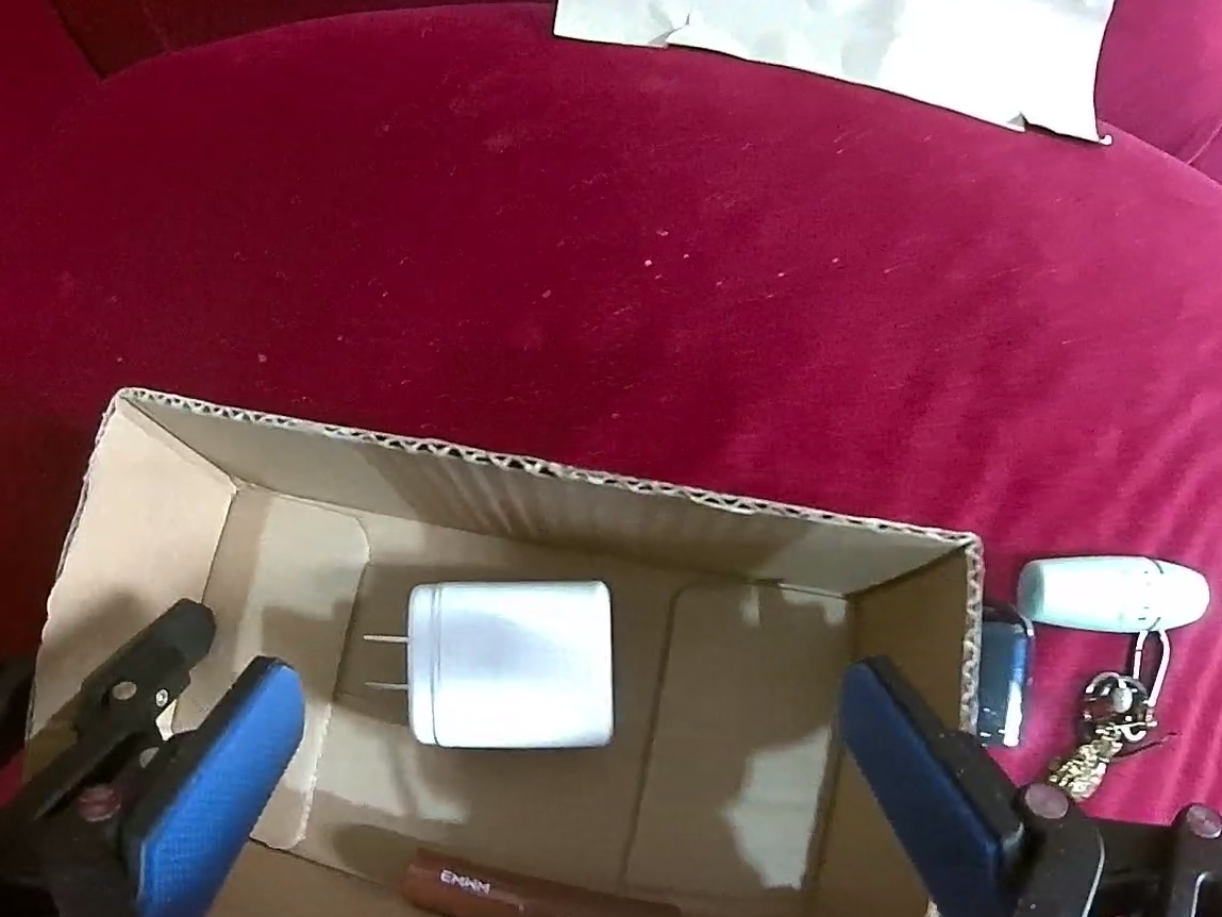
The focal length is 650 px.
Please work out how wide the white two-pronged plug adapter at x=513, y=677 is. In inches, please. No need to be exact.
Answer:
~2 in
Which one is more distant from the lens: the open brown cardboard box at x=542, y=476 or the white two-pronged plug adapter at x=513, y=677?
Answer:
the white two-pronged plug adapter
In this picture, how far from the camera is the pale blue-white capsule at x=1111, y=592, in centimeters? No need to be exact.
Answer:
~15 cm
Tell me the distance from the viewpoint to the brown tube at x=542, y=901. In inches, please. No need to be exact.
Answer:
~6 in
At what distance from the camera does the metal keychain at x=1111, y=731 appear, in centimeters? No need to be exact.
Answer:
~15 cm
